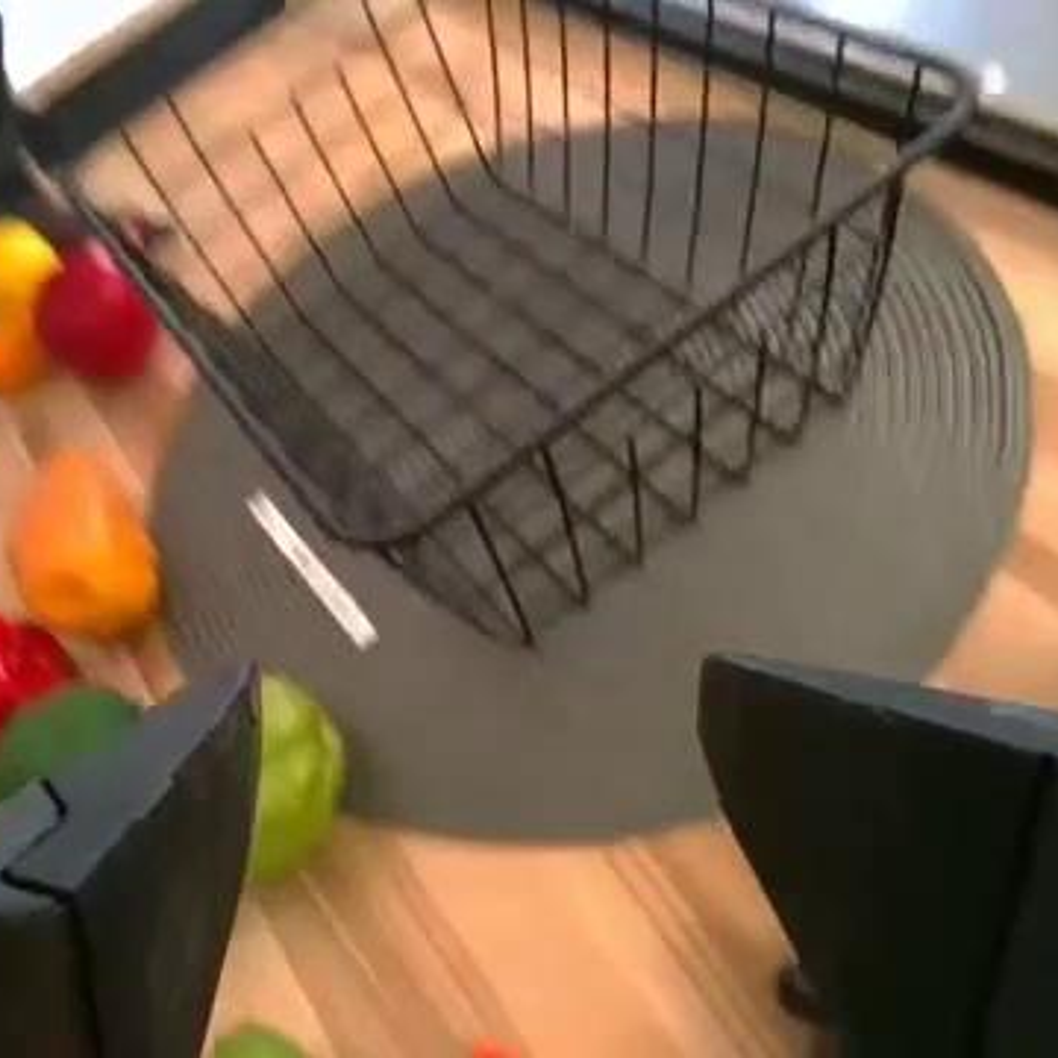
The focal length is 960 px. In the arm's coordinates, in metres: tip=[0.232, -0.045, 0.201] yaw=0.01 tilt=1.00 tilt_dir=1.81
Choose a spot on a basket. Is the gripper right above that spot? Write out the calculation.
Basket: at (618, 265)
Where the gripper would land: (686, 990)
Offset right in the picture ≈ 0.022 m, after correcting for the viewing angle (in raw pixels, the point is left of the landing spot)
Offset up in the picture ≈ 0.311 m
Picture right, in the arm's axes = (cos(yaw), sin(yaw)) = (cos(0.01), sin(0.01)) = (1.000, 0.010)
Picture up, in the arm's axes = (-sin(yaw), cos(yaw)) = (-0.010, 1.000)
Move = offset right * picture right + offset up * picture up = 0.022 * (1.000, 0.010) + 0.311 * (-0.010, 1.000) = (0.019, 0.311) m
Goal = tip + move = (0.232, -0.045) + (0.019, 0.311) = (0.251, 0.266) m
Distance to move = sqrt(0.019^2 + 0.311^2) = 0.312 m
Lined up (within 0.02 m)? 0.312 >= 0.02, so no
